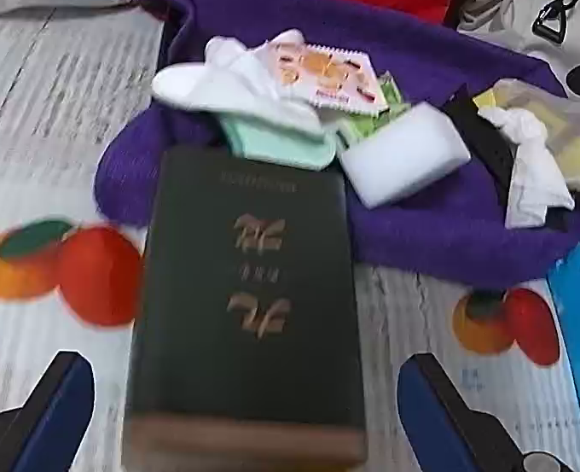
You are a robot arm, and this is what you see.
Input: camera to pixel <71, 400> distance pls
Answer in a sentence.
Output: Pixel <71, 400> is at a depth of 0.097 meters.
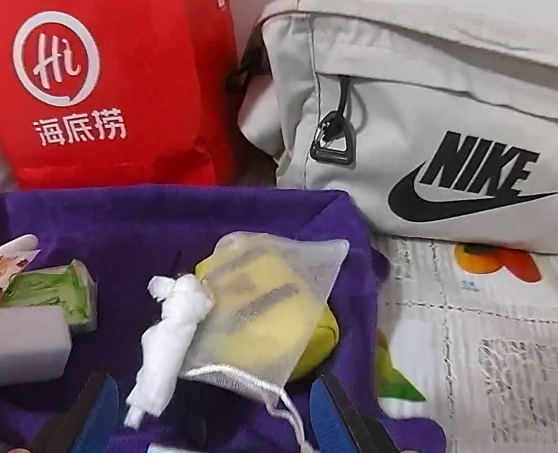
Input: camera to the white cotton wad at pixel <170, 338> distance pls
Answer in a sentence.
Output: The white cotton wad at pixel <170, 338> is at a depth of 0.181 meters.
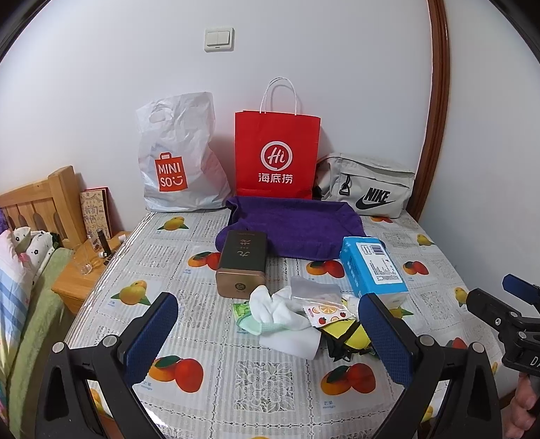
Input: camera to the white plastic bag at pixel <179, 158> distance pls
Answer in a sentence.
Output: The white plastic bag at pixel <179, 158> is at a depth of 0.472 meters.
